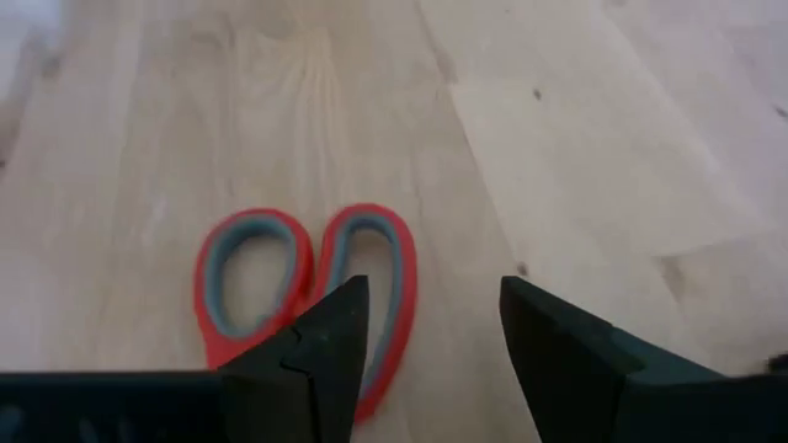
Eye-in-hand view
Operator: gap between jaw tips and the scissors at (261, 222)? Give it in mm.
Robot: 67
